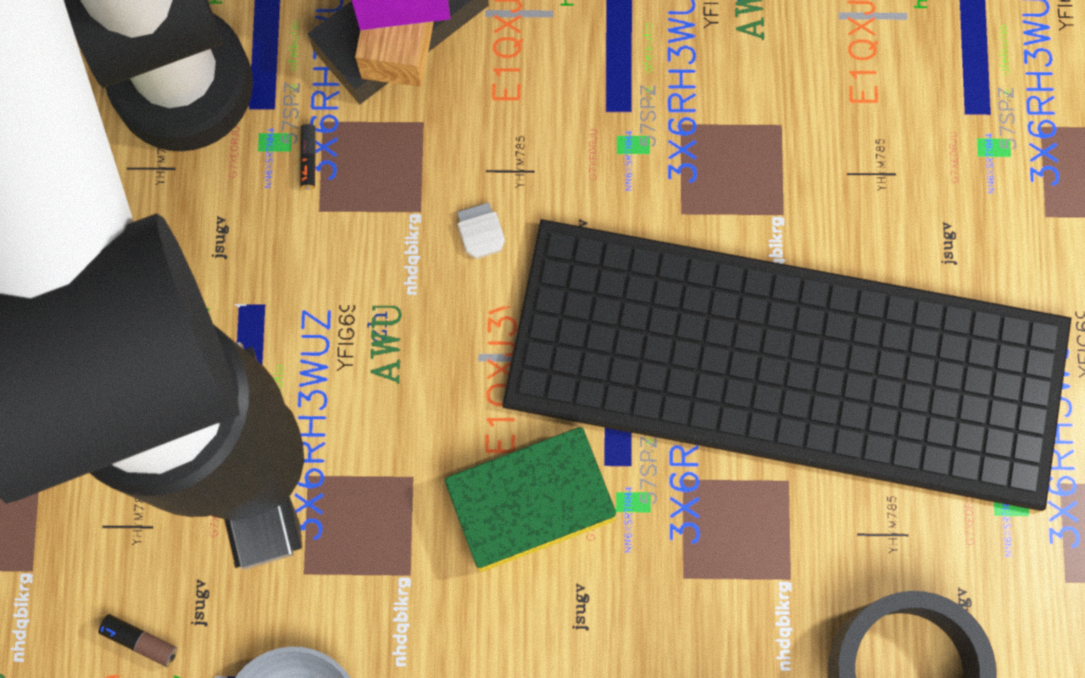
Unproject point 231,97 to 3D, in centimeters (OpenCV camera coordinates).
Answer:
(-20.8, -16.2, 120.1)

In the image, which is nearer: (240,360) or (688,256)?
(240,360)

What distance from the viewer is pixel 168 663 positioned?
114.0 cm

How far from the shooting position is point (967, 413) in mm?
1164

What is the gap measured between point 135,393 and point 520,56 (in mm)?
717

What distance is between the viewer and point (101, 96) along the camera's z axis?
4.066ft

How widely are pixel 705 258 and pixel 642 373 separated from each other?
90 mm

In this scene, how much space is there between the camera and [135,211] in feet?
4.002

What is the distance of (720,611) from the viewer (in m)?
1.154

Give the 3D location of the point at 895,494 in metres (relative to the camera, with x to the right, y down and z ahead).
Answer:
(0.231, 0.102, 1.169)

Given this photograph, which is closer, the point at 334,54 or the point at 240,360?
the point at 240,360

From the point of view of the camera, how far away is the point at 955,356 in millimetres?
1173

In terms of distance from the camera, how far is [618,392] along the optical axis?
46.05 inches

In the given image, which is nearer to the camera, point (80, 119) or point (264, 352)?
point (80, 119)

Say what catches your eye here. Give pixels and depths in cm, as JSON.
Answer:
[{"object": "plug", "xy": [481, 231], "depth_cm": 120.5}, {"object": "sponge", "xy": [531, 499], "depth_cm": 114.2}]

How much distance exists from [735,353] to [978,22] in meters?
0.298

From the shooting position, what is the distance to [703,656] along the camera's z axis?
1.147 m

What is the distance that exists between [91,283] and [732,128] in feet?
2.384
